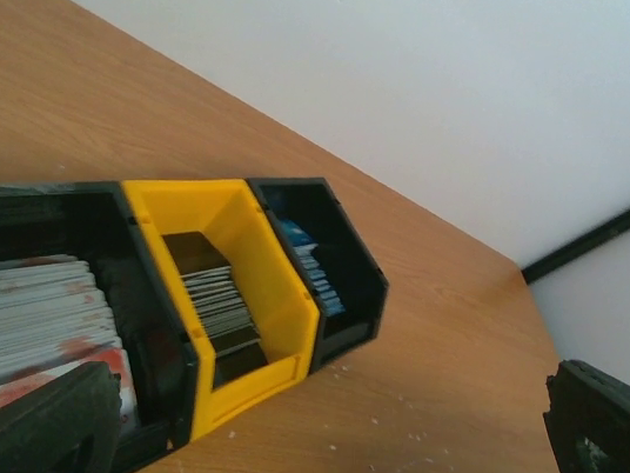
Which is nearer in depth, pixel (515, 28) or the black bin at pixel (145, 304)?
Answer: The black bin at pixel (145, 304)
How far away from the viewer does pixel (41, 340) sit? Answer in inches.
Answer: Approximately 11.5 inches
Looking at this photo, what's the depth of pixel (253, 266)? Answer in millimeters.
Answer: Approximately 415 millimeters
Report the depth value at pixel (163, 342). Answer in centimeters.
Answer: Approximately 29.9 centimeters
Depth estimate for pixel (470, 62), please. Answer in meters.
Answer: Approximately 0.622 meters
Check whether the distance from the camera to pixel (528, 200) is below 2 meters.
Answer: Yes
